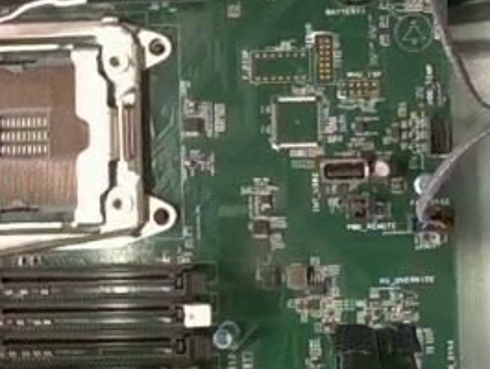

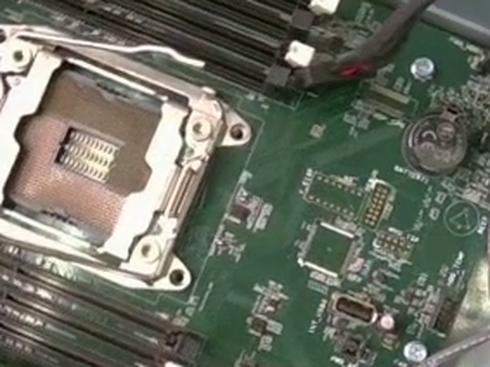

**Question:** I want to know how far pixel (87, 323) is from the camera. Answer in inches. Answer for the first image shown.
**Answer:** Approximately 9.9 inches

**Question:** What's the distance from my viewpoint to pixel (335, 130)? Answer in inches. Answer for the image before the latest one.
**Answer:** Approximately 9.4 inches

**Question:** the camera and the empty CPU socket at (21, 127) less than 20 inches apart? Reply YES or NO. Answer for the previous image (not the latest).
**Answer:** YES

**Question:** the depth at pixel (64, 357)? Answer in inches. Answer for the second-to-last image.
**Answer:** Approximately 10.0 inches

